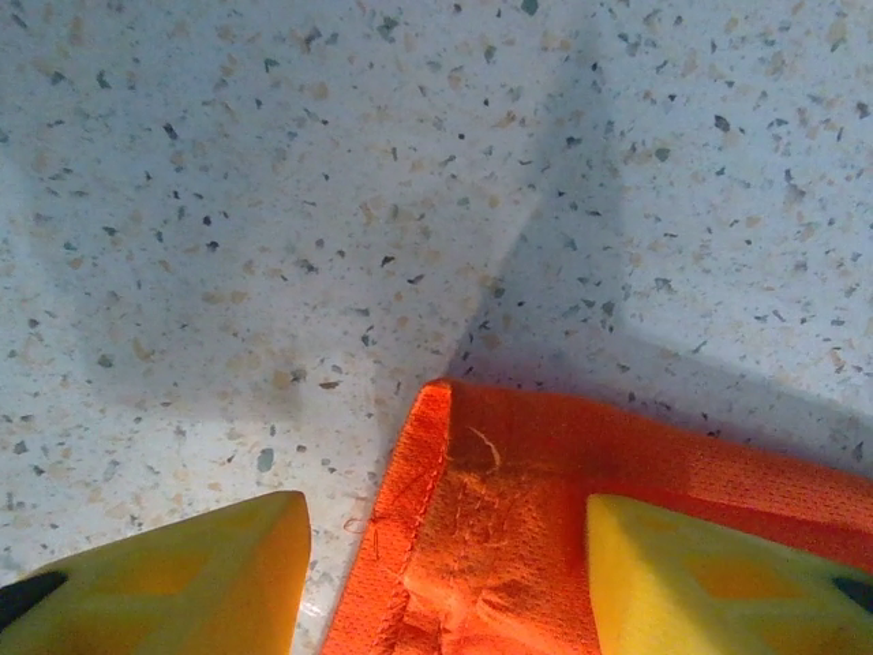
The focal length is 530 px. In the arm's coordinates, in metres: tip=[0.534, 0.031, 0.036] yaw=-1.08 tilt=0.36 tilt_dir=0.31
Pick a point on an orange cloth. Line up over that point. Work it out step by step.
Orange cloth: at (471, 562)
Spot straight below the gripper: (441, 503)
Offset right in the picture: about 0.006 m
Offset up in the picture: about -0.011 m
Picture right, in the arm's axes = (cos(yaw), sin(yaw)) = (cos(-1.08), sin(-1.08)) = (0.471, -0.882)
Picture up, in the arm's axes = (-sin(yaw), cos(yaw)) = (0.882, 0.471)
Move = offset right * picture right + offset up * picture up = 0.006 * (0.471, -0.882) + (-0.011) * (0.882, 0.471) = (-0.007, -0.010) m
Goal = tip + move = (0.534, 0.031) + (-0.007, -0.010) = (0.527, 0.021) m
Length of the move = sqrt((-0.007)^2 + (-0.010)^2) = 0.012 m
Lined up to begin with (within 0.02 m)? 0.012 < 0.02, so yes
